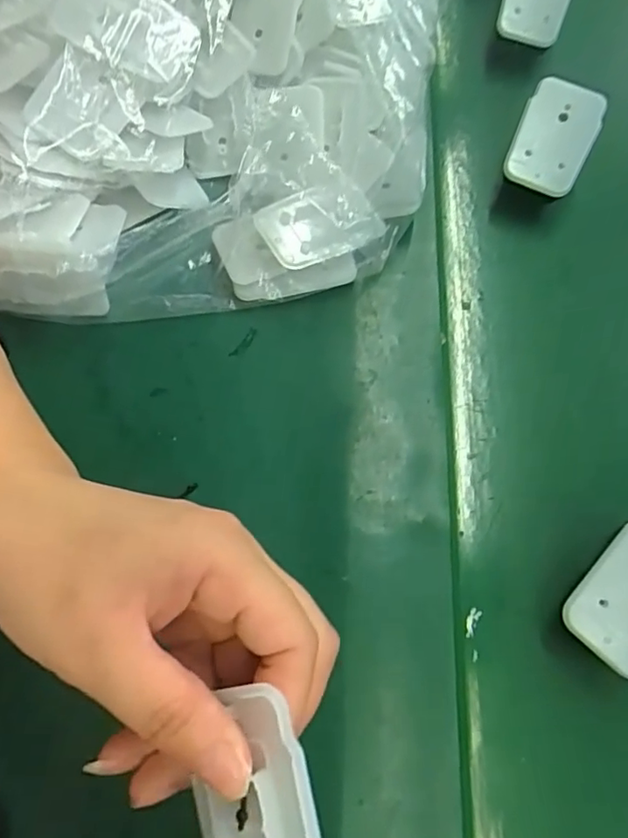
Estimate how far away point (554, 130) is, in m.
0.33
